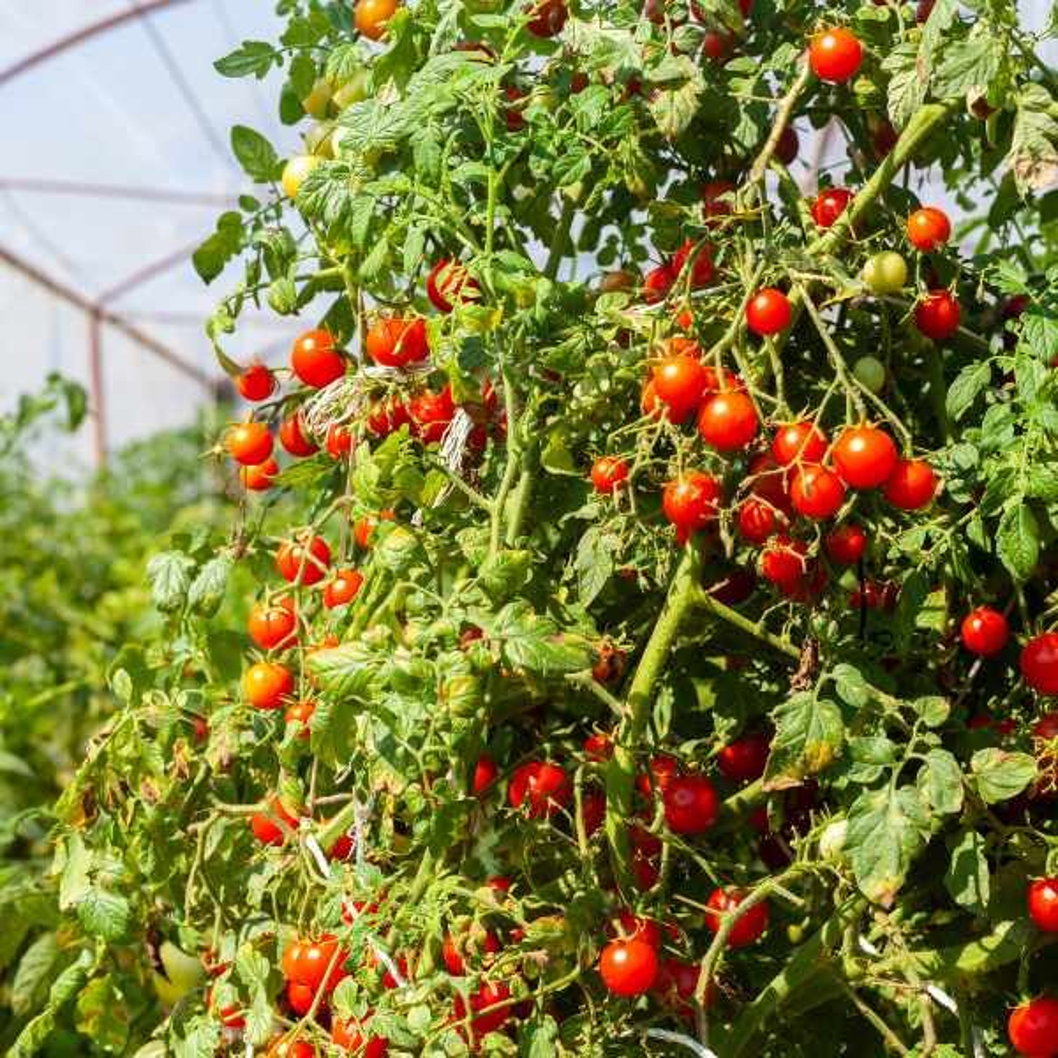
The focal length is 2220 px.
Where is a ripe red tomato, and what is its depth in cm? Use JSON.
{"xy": [864, 457], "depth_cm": 100.7}
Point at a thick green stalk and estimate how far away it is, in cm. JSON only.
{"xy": [642, 713], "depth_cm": 108.0}
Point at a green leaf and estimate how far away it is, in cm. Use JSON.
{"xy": [884, 840], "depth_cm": 98.8}
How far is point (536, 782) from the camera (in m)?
1.12
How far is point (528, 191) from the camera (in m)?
1.22
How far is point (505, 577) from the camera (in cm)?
102.3
